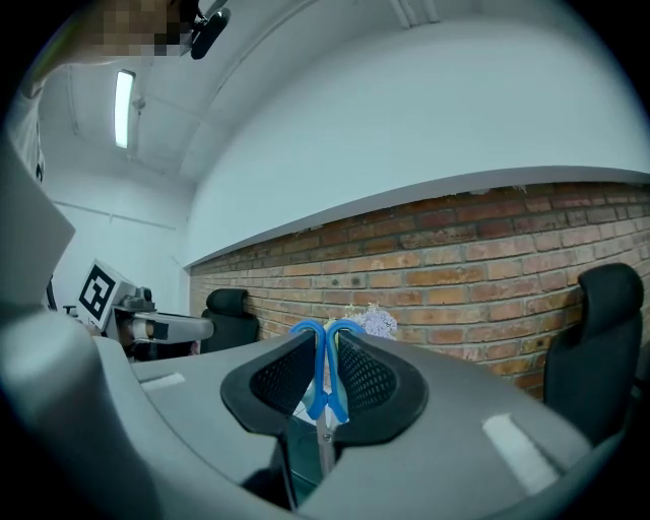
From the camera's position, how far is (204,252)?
3.965 ft

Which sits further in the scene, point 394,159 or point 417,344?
point 417,344

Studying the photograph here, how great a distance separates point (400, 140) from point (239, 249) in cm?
115.4

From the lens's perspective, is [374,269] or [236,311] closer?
[374,269]

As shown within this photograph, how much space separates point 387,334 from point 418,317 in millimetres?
153

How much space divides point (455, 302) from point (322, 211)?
0.483m

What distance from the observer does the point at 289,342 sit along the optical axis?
83 mm

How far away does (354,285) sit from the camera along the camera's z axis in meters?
0.527

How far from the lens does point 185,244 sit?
6.975ft

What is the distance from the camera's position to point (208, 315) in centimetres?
89.2

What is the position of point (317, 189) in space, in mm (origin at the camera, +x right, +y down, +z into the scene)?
(-29, -233, 494)

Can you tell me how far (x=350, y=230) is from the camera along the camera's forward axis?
0.562 meters

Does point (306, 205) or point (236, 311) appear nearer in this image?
point (306, 205)

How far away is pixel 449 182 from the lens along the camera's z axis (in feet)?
0.962

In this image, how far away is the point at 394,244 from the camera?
0.467 m

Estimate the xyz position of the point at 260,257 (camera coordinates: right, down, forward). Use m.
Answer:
(-0.394, -0.001, 0.877)

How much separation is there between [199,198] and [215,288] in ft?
5.150

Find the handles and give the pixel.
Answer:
[326, 382]
